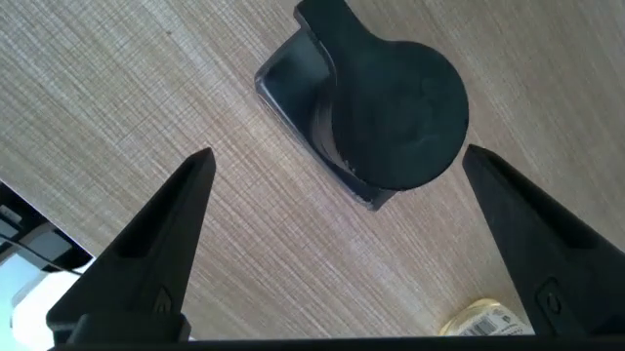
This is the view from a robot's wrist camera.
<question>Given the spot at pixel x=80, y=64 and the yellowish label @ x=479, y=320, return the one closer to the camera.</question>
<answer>The spot at pixel x=80, y=64.</answer>
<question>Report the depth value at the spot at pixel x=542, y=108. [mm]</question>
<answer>220mm.</answer>
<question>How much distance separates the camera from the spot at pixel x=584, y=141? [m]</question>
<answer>0.230m.</answer>
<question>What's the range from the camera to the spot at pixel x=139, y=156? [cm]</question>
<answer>18.1cm.</answer>
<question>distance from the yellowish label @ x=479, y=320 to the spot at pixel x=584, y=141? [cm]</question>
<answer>15.1cm.</answer>
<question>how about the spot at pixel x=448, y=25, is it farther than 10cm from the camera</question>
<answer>Yes.</answer>
